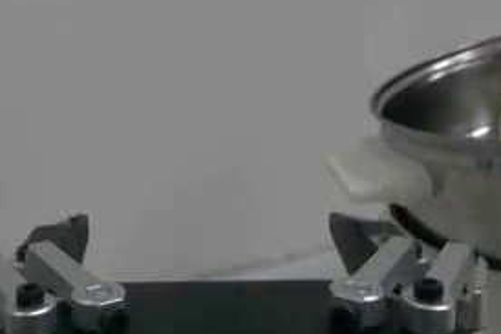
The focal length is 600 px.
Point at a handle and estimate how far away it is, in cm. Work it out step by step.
Pixel: (379, 176)
Opposite edges: (347, 192), (410, 160)
Size in the image = √((410 − 347)² + (192 − 160)²) = 71 px
Physical size ≈ 4.2 cm
Distance from the camera = focal length × physical size / size in the image = 600 × 4.2 / 71 = 35.5 cm
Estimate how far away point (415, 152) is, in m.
0.34
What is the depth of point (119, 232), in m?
0.72
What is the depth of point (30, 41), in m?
0.69
